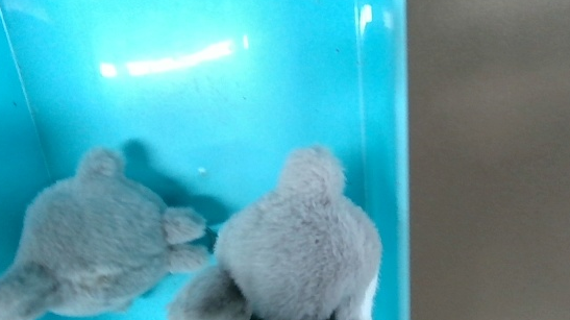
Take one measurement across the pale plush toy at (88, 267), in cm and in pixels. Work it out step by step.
Actual size ≈ 8.1 cm
Opposite edges: (45, 190), (112, 310)
Size in pixels = √((112 - 45)² + (310 - 190)²) = 137 px
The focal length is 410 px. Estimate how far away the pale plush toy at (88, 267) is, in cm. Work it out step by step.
Distance = focal length · actual size / size in pixels = 410 · 8.1 / 137 = 24.2 cm
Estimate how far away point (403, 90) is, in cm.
15.8
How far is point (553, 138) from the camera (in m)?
0.27
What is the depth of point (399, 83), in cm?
15.8
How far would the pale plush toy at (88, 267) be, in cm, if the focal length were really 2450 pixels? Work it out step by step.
Distance = focal length · actual size / size in pixels = 2450 · 8.1 / 137 = 144.9 cm
